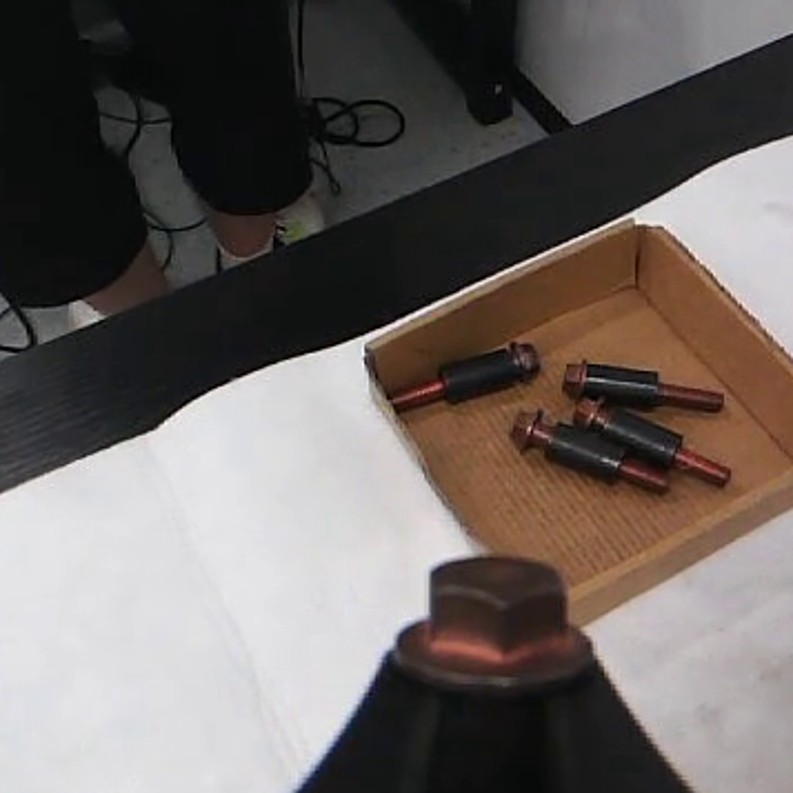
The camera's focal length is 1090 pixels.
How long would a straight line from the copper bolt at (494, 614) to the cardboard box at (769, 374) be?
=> Roughly 411 millimeters
